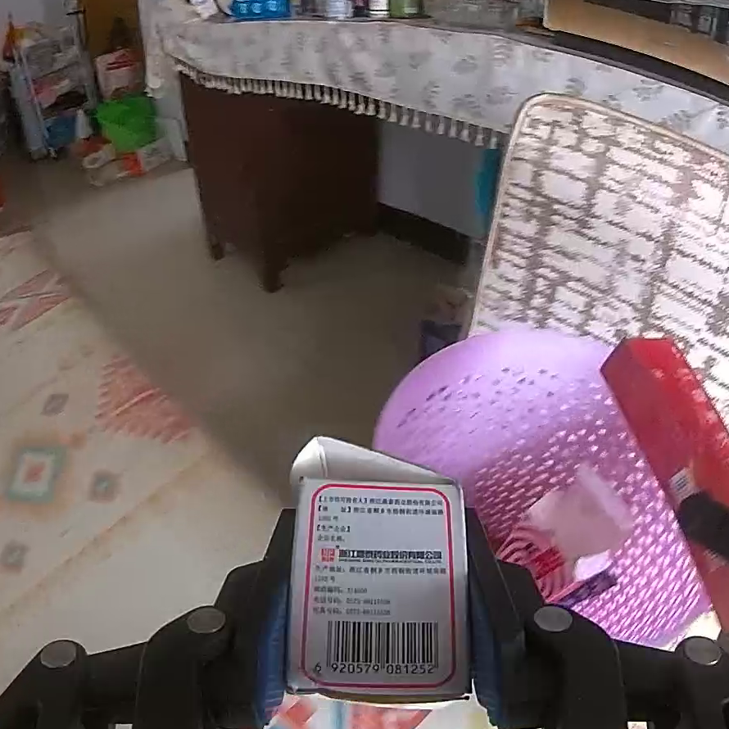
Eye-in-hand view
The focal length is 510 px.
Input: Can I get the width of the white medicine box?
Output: Approx. 1.4 inches.
